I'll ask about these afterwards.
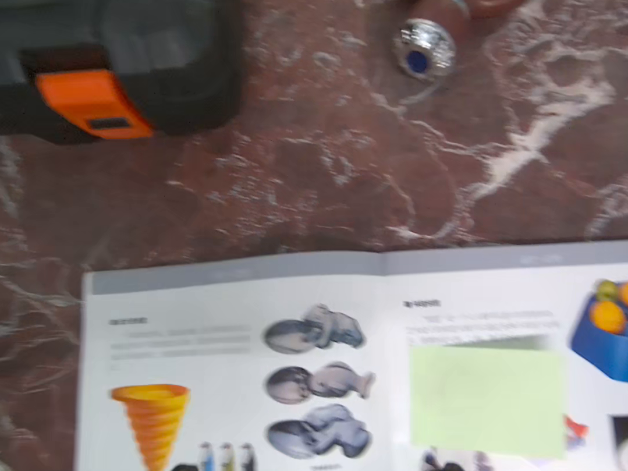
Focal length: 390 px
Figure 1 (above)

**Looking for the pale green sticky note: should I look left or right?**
right

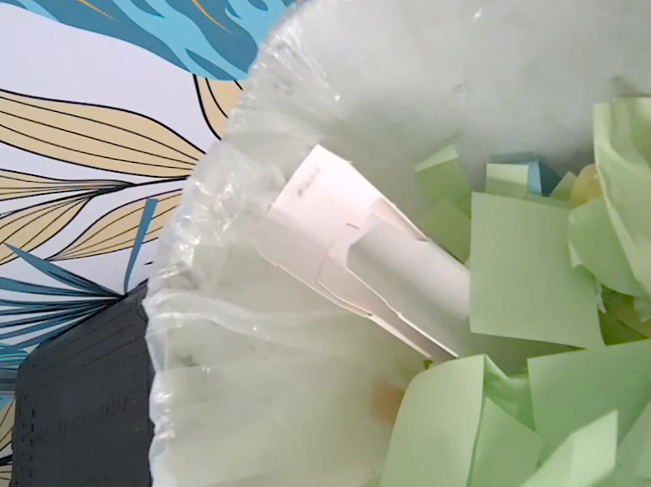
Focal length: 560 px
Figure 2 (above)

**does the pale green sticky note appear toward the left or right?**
right

